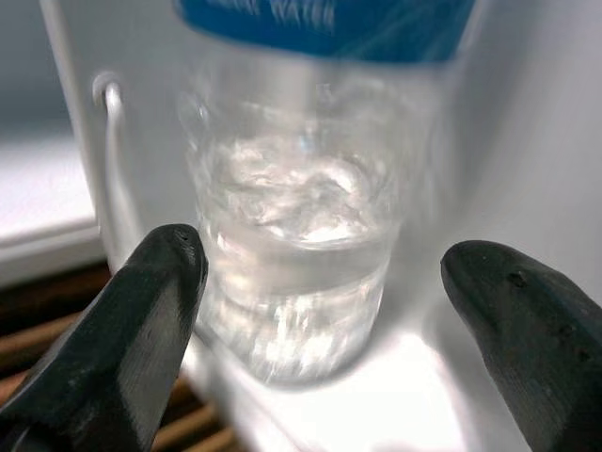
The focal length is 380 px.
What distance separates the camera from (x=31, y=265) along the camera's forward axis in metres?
0.215

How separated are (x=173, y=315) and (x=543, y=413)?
0.235 feet

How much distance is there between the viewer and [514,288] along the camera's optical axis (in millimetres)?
74

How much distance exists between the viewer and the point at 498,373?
0.261 ft

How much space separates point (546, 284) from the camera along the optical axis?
7.0 centimetres

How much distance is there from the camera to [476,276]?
0.087 meters

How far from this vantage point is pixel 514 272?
77 millimetres

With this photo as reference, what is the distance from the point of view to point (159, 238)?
85mm

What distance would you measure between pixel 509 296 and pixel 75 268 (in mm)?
235

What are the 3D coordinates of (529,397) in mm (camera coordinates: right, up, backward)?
(44, -35, -72)

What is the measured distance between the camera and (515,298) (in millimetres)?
74

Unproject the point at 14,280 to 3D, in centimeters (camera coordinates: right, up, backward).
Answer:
(-16.5, -3.5, -21.5)

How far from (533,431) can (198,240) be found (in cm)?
8.1
